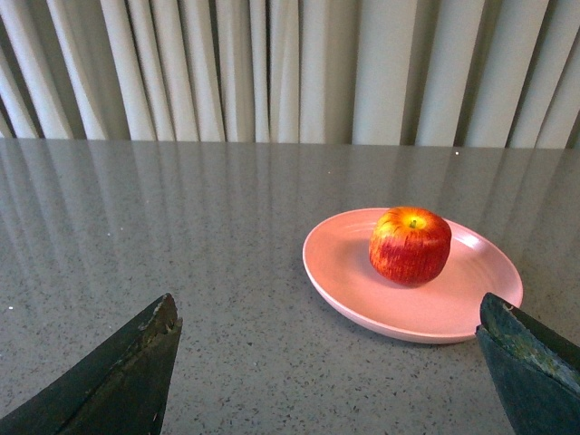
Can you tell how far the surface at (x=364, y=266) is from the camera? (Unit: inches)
14.3 inches
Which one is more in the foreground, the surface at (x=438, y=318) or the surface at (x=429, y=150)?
The surface at (x=438, y=318)
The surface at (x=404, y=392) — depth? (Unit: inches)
9.7 inches
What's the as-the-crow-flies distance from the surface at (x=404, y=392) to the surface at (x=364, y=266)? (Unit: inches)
5.4 inches
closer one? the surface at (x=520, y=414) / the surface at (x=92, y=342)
The surface at (x=520, y=414)
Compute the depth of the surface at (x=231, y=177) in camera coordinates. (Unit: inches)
22.9 inches
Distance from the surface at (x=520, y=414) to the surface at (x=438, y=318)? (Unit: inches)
9.3 inches
